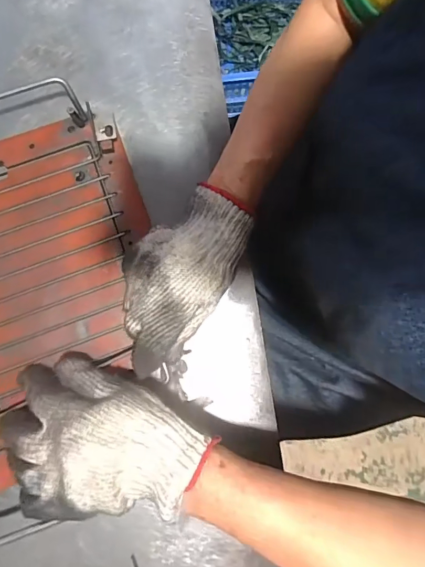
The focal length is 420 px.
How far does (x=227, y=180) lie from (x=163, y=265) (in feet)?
0.30

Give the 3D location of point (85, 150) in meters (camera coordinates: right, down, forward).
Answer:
(-0.128, -0.135, 0.400)

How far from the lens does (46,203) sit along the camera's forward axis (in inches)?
15.61

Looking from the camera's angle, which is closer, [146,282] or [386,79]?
[386,79]

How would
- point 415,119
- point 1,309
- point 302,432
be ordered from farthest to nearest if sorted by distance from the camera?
1. point 302,432
2. point 1,309
3. point 415,119

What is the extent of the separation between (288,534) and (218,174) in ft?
0.83

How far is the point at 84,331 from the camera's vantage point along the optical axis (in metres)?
0.40

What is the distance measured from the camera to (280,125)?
12.49 inches

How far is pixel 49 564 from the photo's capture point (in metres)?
0.41

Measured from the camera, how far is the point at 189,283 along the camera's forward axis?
311 mm

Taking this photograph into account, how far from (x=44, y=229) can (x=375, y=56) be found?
0.32 metres

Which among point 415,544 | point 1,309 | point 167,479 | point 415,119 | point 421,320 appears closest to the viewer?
point 415,119

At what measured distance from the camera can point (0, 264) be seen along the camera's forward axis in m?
0.40

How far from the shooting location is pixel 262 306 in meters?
0.53

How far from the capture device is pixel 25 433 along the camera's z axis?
13.57 inches

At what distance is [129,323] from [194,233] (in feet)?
0.28

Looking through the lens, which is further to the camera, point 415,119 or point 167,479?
point 167,479

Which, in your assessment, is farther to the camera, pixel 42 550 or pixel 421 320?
pixel 42 550

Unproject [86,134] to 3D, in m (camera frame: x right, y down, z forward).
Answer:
(-0.127, -0.152, 0.397)

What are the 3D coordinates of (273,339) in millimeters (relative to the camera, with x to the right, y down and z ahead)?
(71, 59, 509)

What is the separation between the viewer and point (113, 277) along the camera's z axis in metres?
0.40

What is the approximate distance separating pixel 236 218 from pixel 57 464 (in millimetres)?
220

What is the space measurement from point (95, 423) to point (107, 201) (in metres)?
0.20
